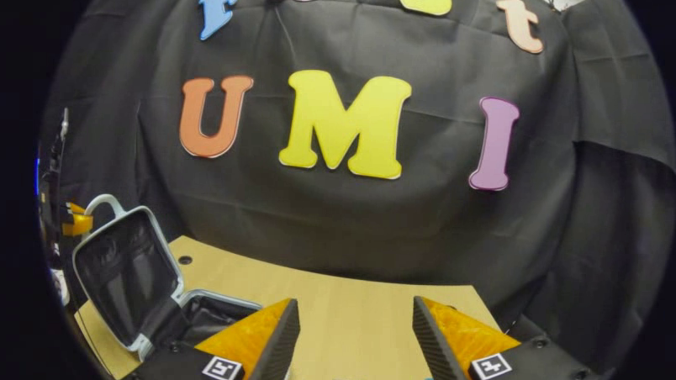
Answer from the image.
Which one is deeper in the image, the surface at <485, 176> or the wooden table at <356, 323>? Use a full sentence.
Out of the wooden table at <356, 323> and the surface at <485, 176>, the one further from the camera is the surface at <485, 176>.

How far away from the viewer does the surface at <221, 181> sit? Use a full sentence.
The picture puts the surface at <221, 181> at a depth of 87.3 cm.

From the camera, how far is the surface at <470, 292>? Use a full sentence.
The estimated depth of the surface at <470, 292> from the camera is 75.5 cm.

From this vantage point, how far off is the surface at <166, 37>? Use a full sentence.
The distance between the lens and the surface at <166, 37> is 83.0 cm.

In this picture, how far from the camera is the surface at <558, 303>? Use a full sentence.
From the lens, the surface at <558, 303> is about 70.3 cm away.

